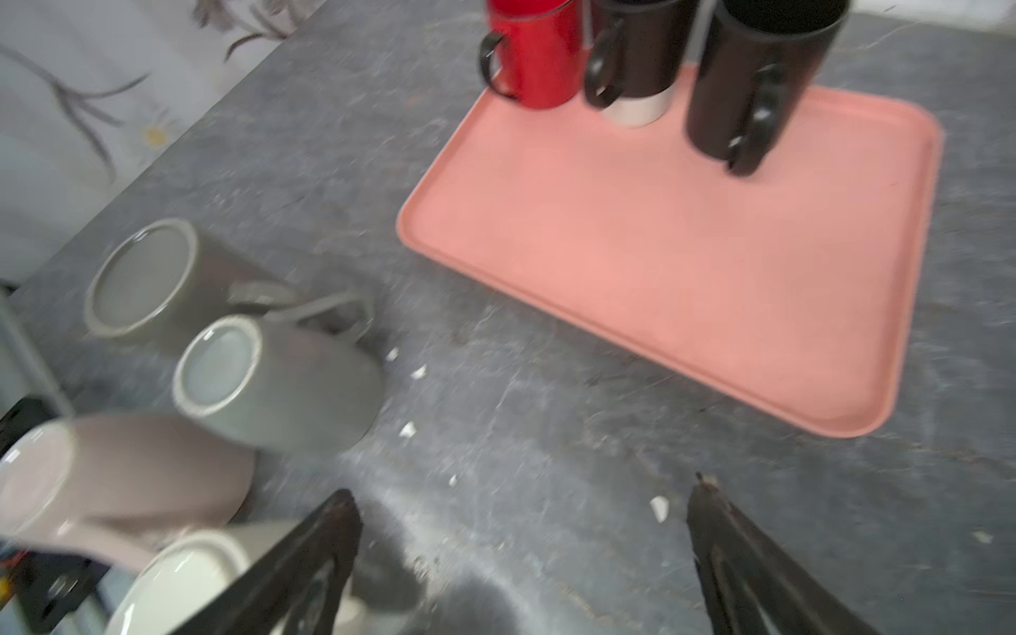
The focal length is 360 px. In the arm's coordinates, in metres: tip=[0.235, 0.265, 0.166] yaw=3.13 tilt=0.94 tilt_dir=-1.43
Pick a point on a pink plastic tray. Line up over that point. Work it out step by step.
Pink plastic tray: pixel (753, 281)
Spot straight below the gripper: (566, 501)
Gap right in the picture ≈ 0.143 m
Gap up in the picture ≈ 0.135 m
Picture right, in the arm's axes = (cos(yaw), sin(yaw)) = (cos(3.13), sin(3.13)) = (-1.000, 0.012)
Picture up, in the arm's axes = (-sin(yaw), cos(yaw)) = (-0.012, -1.000)
Move = gap right × picture right + gap up × picture up = 0.143 × (-1.000, 0.012) + 0.135 × (-0.012, -1.000) = (-0.145, -0.133) m
Goal = tip + move = (0.235, 0.265) + (-0.145, -0.133) = (0.090, 0.132) m
Length of the move = √((-0.145)² + (-0.133)²) = 0.197 m
Already lined up (within 0.02 m)? 0.197 ≥ 0.02, so no
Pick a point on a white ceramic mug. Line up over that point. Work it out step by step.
White ceramic mug: pixel (111, 483)
Spot straight below the gripper: (566, 501)
Gap right in the picture ≈ -0.249 m
Gap up in the picture ≈ 0.009 m
Picture right, in the arm's axes = (cos(yaw), sin(yaw)) = (cos(3.13), sin(3.13)) = (-1.000, 0.012)
Picture up, in the arm's axes = (-sin(yaw), cos(yaw)) = (-0.012, -1.000)
Move = gap right × picture right + gap up × picture up = -0.249 × (-1.000, 0.012) + 0.009 × (-0.012, -1.000) = (0.249, -0.012) m
Goal = tip + move = (0.235, 0.265) + (0.249, -0.012) = (0.484, 0.253) m
Length of the move = √(0.249² + (-0.012)²) = 0.249 m
Already lined up (within 0.02 m)? 0.249 ≥ 0.02, so no
